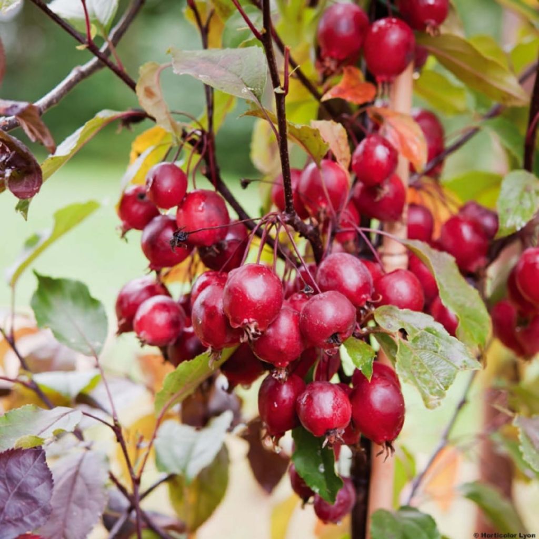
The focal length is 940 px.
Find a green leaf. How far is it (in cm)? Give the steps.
Pixel: (475, 68)
Endpoints: (422, 34), (526, 102)
Apparent size = √((526 − 422)² + (102 − 34)²) = 124 px
True size ≈ 5.9 cm
Depth = focal length × true size / apparent size = 940 × 5.9 / 124 = 44.7 cm
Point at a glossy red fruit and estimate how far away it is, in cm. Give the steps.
Pixel: (252, 298)
Endpoints: (250, 337), (255, 264)
Apparent size = √((255 − 250)² + (337 − 264)²) = 73 px
True size ≈ 2.6 cm
Depth = focal length × true size / apparent size = 940 × 2.6 / 73 = 33.5 cm
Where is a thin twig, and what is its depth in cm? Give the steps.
Pixel: (442, 440)
Endpoints: (407, 504), (476, 371)
Apparent size = √((476 − 407)² + (504 − 371)²) = 150 px
True size ≈ 8.6 cm
Depth = focal length × true size / apparent size = 940 × 8.6 / 150 = 53.9 cm
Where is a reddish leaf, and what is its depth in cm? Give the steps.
Pixel: (263, 458)
Endpoints: (249, 423), (275, 487)
Apparent size = √((275 − 249)² + (487 − 423)²) = 69 px
True size ≈ 3.5 cm
Depth = focal length × true size / apparent size = 940 × 3.5 / 69 = 47.7 cm
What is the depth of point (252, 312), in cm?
33.6
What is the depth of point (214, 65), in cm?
34.7
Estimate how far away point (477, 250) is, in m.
0.45
